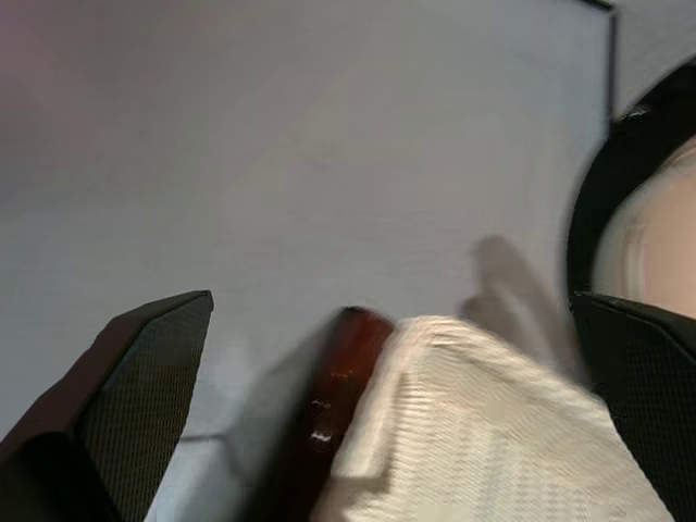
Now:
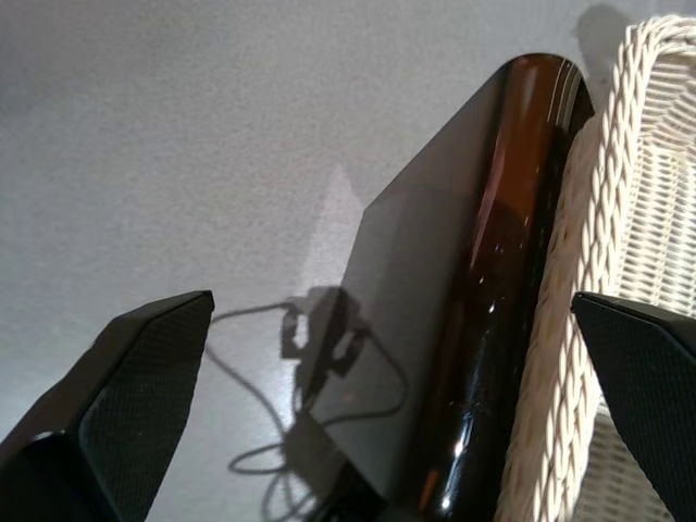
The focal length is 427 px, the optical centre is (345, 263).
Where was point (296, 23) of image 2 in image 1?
[227, 198]
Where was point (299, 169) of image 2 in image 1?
hidden
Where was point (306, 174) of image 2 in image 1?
hidden
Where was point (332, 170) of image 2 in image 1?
[224, 335]
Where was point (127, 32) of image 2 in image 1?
[70, 174]
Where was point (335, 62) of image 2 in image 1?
[253, 238]
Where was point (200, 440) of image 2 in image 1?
out of view
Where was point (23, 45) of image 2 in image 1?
out of view
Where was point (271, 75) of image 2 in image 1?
[191, 238]
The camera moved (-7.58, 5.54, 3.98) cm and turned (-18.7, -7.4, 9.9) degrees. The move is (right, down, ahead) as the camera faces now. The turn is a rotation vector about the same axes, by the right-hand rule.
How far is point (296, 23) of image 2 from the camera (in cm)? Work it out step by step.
Same point in image 1: (227, 198)
Lens distortion: small
Corrected for the turn = (227, 198) rotated by (18.7, 7.4, -9.9) degrees = (253, 66)
Shift in x = 253 − 296 = -43 px
Pixels from centre = 253 − 345 = -92 px
Depth = (focal length × move right − pixels from centre × move ahead) / shift = (427 × (-7.58) − (-92) × 3.98) / (-43) = (-3236.66 − (-366.16)) / (-43) = -2870.5 / (-43) = 66.8 cm
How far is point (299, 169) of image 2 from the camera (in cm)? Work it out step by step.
Same point in image 1: hidden, so can't triangulate
Depth ≈ 62.7 cm
